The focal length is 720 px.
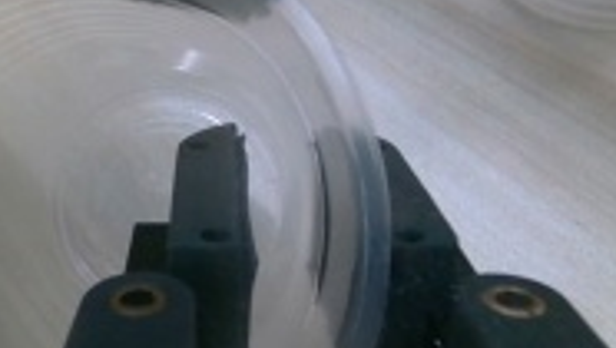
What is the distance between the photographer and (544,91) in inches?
7.14

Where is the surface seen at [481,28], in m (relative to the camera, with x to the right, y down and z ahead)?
(0.044, -0.038, 0.191)

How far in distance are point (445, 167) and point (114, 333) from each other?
0.126 m

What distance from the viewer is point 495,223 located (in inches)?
6.73

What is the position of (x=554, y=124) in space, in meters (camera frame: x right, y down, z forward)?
(0.057, -0.012, 0.178)

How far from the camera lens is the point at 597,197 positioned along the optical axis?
6.68 inches

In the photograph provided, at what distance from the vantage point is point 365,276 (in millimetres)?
81

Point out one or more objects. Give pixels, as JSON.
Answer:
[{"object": "cup", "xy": [14, 157]}]

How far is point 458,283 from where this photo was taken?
0.079 m

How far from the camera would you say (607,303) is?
161mm

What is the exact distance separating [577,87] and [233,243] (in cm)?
13.1

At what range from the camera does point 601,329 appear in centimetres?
15.9

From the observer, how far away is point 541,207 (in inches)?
6.72

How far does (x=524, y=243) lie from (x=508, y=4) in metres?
0.064
